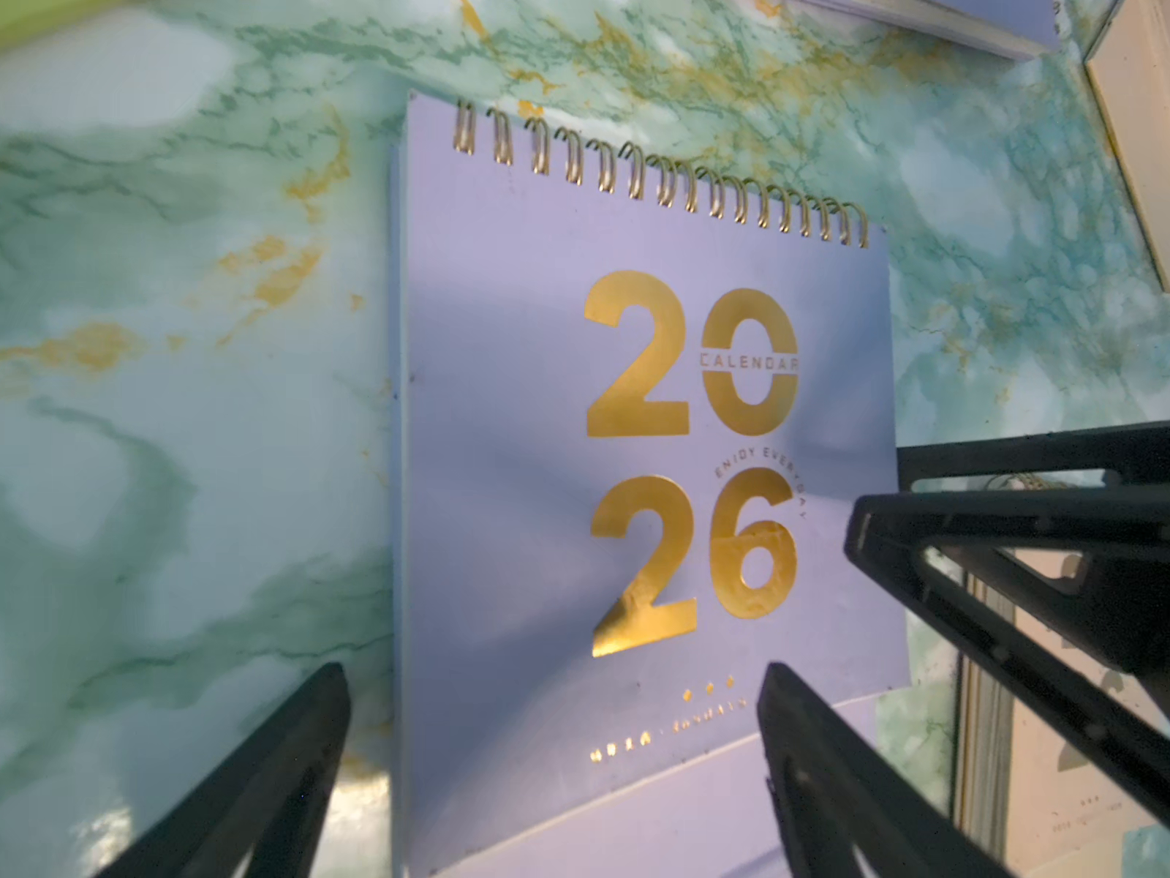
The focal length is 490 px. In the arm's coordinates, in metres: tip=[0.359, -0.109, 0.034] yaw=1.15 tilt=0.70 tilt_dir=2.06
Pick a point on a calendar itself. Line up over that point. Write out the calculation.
Calendar itself: at (644, 437)
Where the gripper would land: (519, 667)
Offset right in the picture ≈ 0.033 m
Offset up in the picture ≈ 0.046 m
Picture right, in the arm's axes = (cos(yaw), sin(yaw)) = (cos(1.15), sin(1.15)) = (0.408, 0.913)
Picture up, in the arm's axes = (-sin(yaw), cos(yaw)) = (-0.913, 0.408)
Move = offset right · picture right + offset up · picture up = 0.033 · (0.408, 0.913) + 0.046 · (-0.913, 0.408) = (-0.029, 0.049) m
Goal = tip + move = (0.359, -0.109) + (-0.029, 0.049) = (0.330, -0.060) m
Length of the move = √((-0.029)² + 0.049²) = 0.057 m
Lined up before the move (within 0.02 m)? 0.057 ≥ 0.02, so no
